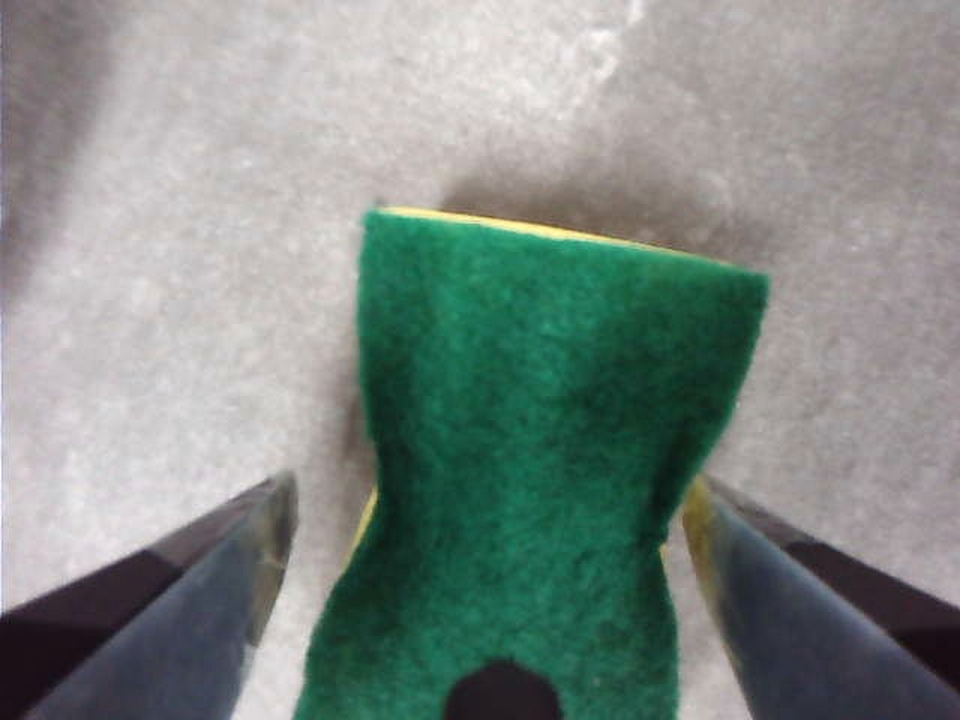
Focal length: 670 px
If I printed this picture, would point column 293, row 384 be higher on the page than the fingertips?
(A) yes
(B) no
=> (A)
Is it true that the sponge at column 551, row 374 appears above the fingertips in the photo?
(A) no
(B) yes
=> (B)
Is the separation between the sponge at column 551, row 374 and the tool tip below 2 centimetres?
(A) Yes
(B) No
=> (B)
